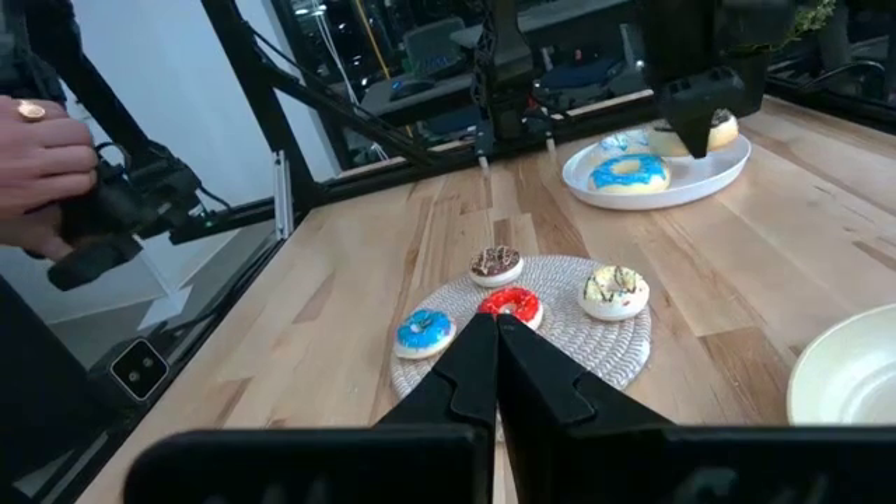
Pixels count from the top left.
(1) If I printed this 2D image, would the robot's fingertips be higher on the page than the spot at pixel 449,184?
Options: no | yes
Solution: no
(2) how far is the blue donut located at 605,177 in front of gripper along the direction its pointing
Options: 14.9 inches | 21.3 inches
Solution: 14.9 inches
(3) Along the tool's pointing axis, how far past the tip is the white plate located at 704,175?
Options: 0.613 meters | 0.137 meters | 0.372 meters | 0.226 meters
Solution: 0.372 meters
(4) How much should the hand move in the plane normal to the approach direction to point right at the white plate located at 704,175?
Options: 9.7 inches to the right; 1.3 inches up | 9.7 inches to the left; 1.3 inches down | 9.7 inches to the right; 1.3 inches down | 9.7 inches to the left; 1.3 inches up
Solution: 9.7 inches to the right; 1.3 inches down
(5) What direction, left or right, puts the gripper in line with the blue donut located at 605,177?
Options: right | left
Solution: right
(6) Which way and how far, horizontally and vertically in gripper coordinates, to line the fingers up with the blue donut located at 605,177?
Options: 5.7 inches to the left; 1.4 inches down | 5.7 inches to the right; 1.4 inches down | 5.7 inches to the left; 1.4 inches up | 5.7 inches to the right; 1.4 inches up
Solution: 5.7 inches to the right; 1.4 inches down
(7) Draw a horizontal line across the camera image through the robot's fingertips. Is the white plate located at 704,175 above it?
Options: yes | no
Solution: yes
